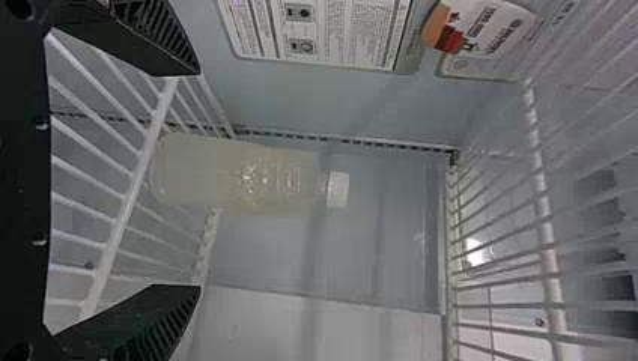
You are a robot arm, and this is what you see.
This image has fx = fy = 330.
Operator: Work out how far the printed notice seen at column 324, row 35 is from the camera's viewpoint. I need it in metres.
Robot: about 0.257m
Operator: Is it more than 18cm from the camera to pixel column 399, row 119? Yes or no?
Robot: yes
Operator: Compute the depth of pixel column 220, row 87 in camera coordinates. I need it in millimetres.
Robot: about 339mm
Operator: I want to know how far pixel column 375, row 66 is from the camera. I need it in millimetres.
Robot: about 283mm
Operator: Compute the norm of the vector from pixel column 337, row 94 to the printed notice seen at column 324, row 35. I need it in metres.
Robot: about 0.074m
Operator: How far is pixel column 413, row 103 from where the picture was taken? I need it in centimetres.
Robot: about 32.3cm
